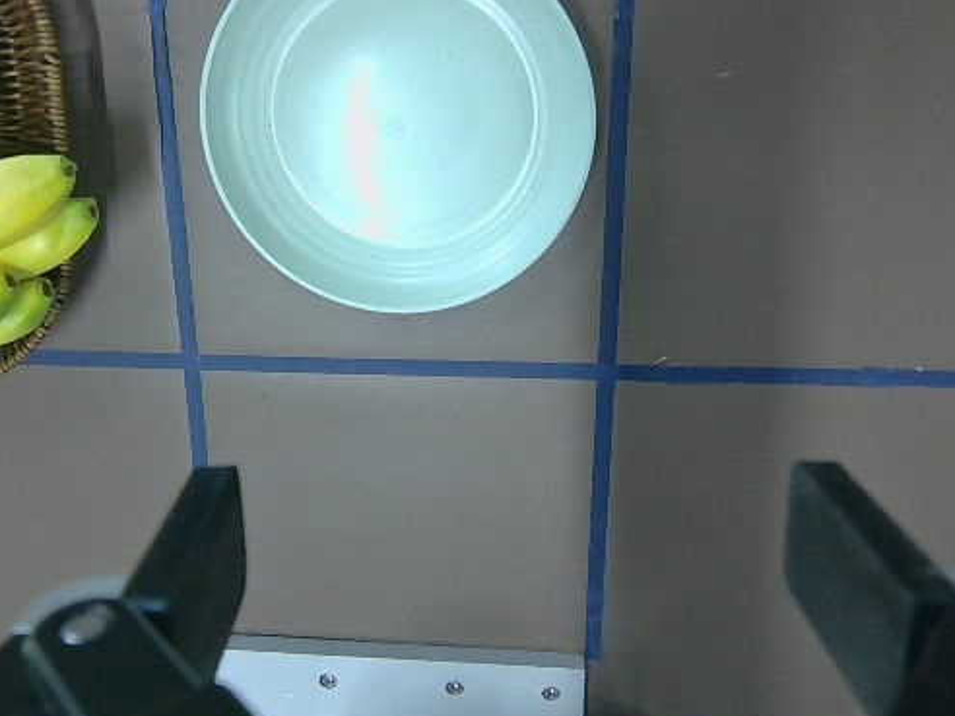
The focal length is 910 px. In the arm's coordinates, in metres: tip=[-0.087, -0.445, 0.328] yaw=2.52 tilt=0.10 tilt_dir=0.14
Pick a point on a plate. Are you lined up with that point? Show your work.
Plate: at (400, 107)
Where the gripper would land: (530, 165)
Gap right in the image ≈ -0.067 m
Gap up in the image ≈ 0.030 m
Image right, in the arm's axes = (cos(yaw), sin(yaw)) = (cos(2.52), sin(2.52)) = (-0.813, 0.582)
Image up, in the arm's axes = (-sin(yaw), cos(yaw)) = (-0.582, -0.813)
Move = gap right · image right + gap up · image up = -0.067 · (-0.813, 0.582) + 0.030 · (-0.582, -0.813) = (0.037, -0.063) m
Goal = tip + move = (-0.087, -0.445) + (0.037, -0.063) = (-0.050, -0.508) m
Length of the move = √(0.037² + (-0.063)²) = 0.073 m
Lined up (within 0.02 m)? 0.073 ≥ 0.02, so no
